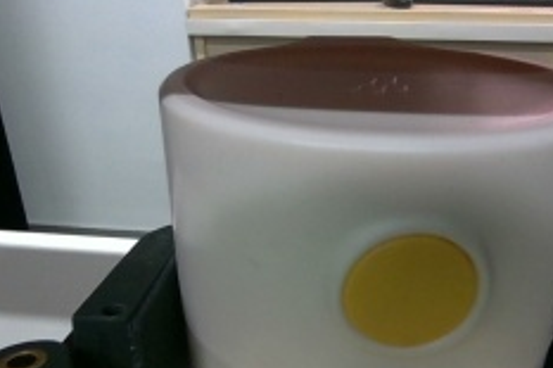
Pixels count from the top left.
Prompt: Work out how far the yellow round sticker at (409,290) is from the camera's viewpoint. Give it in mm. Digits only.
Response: 59

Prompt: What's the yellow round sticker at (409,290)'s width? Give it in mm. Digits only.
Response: 16

